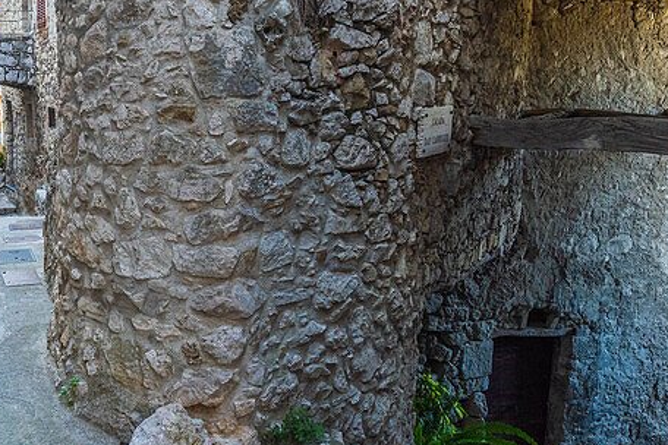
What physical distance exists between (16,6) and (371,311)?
14.2m

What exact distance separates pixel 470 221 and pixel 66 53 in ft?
10.6

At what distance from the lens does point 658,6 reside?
7461 mm

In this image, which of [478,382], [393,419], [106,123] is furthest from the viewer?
[478,382]

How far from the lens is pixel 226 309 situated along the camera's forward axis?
127 inches

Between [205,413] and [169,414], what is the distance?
0.59 feet

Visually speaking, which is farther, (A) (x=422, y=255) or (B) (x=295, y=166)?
(A) (x=422, y=255)

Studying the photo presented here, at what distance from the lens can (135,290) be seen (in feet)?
11.0

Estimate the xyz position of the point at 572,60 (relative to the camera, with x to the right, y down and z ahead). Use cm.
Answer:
(201, -146, 676)

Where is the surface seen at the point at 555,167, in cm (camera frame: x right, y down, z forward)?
(194, -54, 709)

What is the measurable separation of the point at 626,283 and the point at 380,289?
4670mm

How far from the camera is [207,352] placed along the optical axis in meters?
3.26

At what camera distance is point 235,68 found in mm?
3105

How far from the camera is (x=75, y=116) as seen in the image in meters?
3.54

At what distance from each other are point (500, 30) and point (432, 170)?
64.4 inches

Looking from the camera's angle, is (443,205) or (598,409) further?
(598,409)

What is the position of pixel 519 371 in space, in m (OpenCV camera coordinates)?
(1.73, 1.44, 7.82)

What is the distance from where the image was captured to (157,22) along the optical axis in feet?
10.1

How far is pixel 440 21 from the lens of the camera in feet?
14.1

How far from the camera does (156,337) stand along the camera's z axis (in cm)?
332

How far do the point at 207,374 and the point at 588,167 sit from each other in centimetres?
519

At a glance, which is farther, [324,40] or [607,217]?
[607,217]

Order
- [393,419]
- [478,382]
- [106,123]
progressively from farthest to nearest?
[478,382], [393,419], [106,123]
